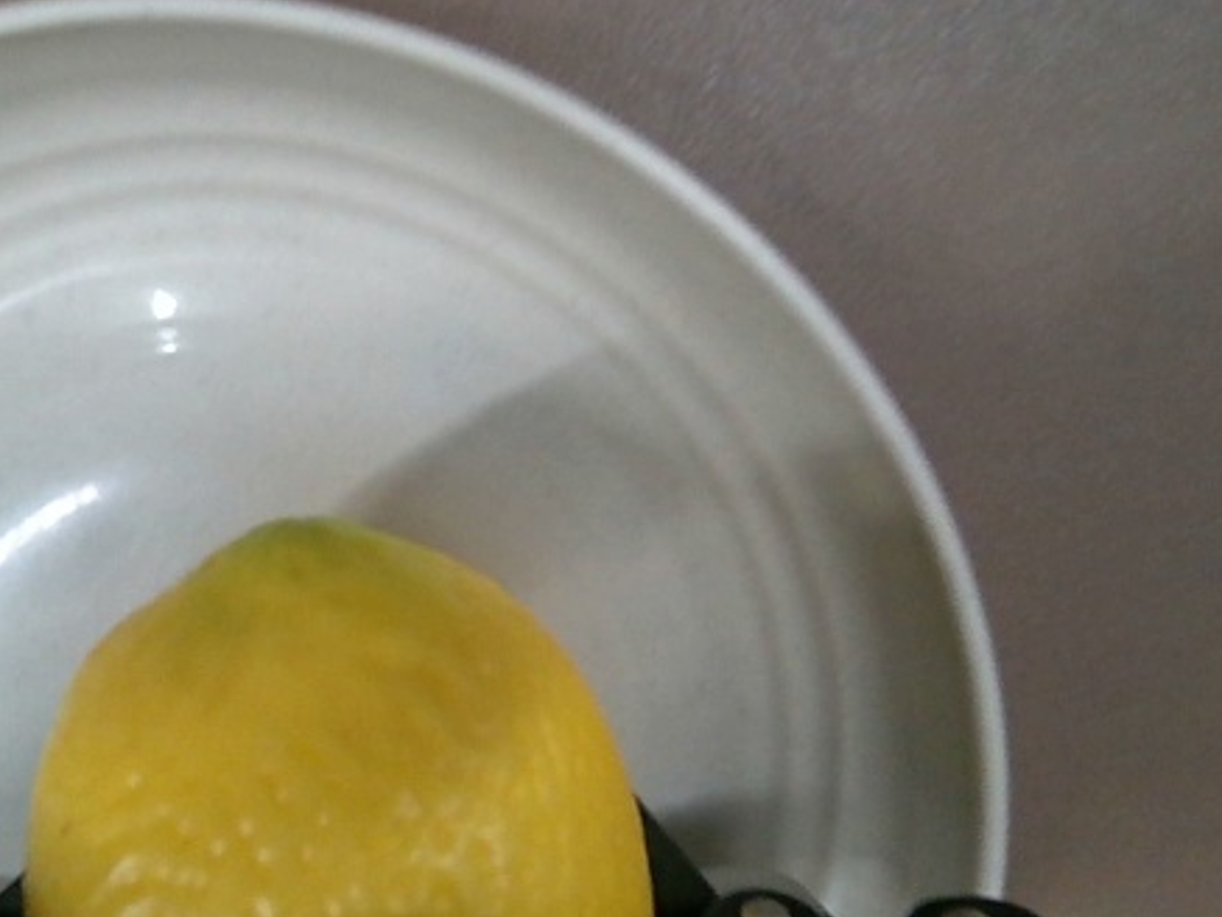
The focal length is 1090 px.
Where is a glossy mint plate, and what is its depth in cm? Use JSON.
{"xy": [48, 294], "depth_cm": 13.9}
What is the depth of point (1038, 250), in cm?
13.8
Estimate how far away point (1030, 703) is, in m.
0.15
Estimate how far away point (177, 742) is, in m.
0.10
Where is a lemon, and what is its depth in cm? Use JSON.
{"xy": [336, 826], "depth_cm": 9.1}
